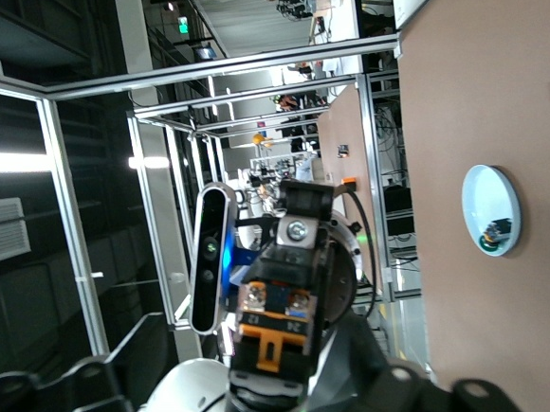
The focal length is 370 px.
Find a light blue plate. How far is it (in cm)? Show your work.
Location: (490, 199)
Edge pixels: (480, 165), (502, 254)
Size in the image = √((502 - 480)² + (254 - 165)²) = 92 px
Real size ≈ 18.4 cm
Distance from the camera = focal length · real size / size in the image = 370 · 18.4 / 92 = 74.0 cm
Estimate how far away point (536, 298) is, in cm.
64.9
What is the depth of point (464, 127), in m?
0.826
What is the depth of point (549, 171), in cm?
57.1
